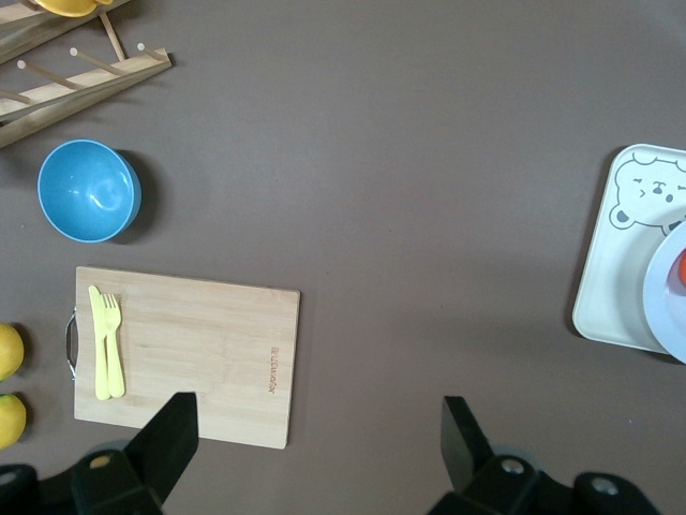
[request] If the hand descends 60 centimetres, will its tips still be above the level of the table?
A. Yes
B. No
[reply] B.
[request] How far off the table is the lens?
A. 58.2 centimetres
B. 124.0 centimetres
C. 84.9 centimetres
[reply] A.
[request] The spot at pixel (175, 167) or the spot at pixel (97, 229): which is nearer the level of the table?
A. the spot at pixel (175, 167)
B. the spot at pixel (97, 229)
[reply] A.
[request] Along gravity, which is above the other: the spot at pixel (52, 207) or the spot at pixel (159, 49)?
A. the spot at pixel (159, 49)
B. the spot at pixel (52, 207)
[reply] B.
